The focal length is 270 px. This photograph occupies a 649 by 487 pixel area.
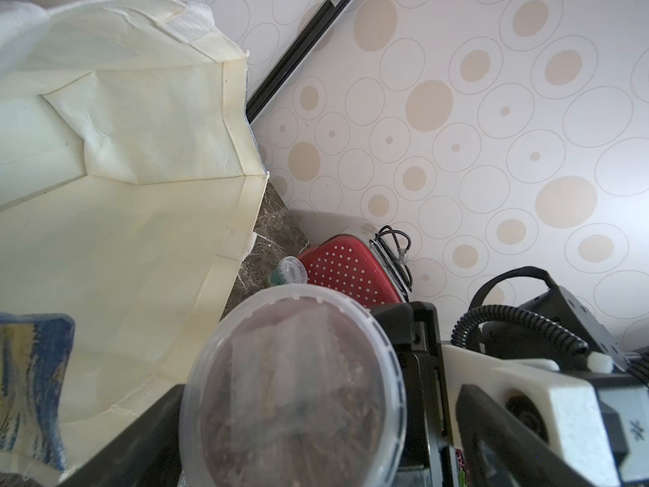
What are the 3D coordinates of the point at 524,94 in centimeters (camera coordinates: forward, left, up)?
(56.9, -42.0, 29.3)

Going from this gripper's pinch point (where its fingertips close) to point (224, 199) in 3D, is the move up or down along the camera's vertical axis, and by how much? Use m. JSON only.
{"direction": "up", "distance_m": 0.105}

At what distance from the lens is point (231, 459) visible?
0.076 meters

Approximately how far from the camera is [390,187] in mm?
723

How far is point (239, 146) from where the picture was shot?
34.6 cm

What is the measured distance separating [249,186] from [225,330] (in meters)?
0.294

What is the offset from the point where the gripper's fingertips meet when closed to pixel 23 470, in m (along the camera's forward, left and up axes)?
(0.036, 0.146, -0.052)

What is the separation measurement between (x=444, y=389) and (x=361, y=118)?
26.67 inches

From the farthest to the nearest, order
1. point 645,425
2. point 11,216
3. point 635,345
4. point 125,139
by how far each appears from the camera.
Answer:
point 635,345 → point 125,139 → point 11,216 → point 645,425

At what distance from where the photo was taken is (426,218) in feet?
2.315

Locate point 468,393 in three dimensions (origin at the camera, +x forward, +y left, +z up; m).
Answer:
(0.088, -0.047, -0.046)

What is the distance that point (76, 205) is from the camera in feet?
1.180

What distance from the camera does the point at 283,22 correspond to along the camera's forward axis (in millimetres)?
638

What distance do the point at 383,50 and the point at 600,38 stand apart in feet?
1.342

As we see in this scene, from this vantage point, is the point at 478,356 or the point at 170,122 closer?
the point at 478,356

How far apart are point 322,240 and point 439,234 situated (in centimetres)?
33.2

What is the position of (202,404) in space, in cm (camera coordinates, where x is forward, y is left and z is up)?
(8.2, 3.7, -4.5)

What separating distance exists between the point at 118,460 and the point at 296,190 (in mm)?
795

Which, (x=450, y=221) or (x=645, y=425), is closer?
(x=645, y=425)

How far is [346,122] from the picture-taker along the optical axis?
2.390 ft

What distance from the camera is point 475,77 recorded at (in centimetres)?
59.6

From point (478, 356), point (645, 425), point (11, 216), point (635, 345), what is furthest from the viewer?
point (635, 345)

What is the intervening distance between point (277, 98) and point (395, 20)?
0.352 meters

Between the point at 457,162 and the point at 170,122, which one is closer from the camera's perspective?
the point at 170,122

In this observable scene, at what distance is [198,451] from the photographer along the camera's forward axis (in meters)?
0.077

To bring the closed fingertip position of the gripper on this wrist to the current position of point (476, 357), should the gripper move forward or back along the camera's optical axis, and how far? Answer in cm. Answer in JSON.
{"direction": "forward", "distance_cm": 4.0}

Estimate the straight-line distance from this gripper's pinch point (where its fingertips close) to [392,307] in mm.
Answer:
75
